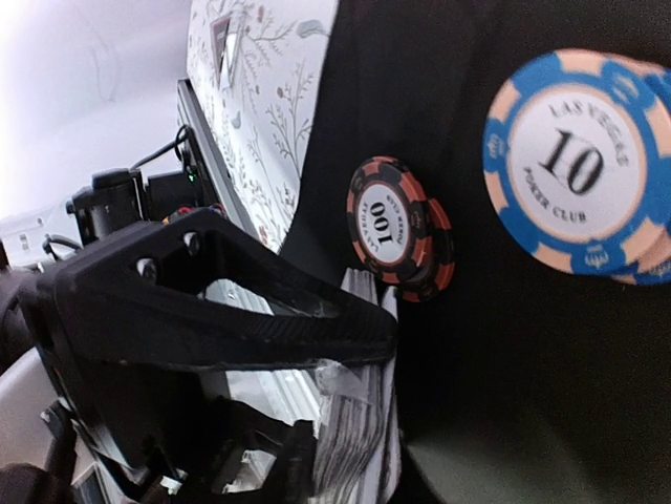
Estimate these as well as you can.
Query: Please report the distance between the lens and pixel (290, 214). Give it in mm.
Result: Pixel (290, 214) sits about 200 millimeters away.
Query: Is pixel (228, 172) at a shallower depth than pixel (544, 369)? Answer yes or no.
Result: no
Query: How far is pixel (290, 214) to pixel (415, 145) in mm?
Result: approx 109 millimeters
